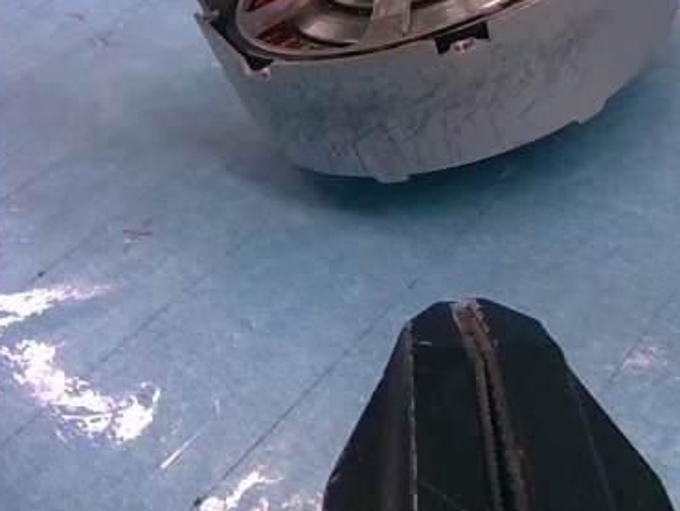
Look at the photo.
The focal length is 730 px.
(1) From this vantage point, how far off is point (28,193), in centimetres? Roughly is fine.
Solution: 18 centimetres
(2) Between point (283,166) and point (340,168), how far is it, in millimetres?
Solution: 30 millimetres
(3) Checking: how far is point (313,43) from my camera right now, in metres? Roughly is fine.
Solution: 0.14 metres
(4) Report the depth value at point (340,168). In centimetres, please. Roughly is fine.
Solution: 14 centimetres
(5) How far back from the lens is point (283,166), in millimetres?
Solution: 164 millimetres
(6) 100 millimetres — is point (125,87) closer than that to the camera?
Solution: no
